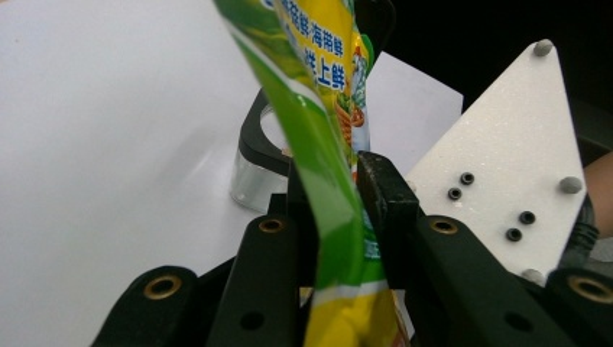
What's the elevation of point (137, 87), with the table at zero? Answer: 0.0 in
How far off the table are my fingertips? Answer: 6.1 in
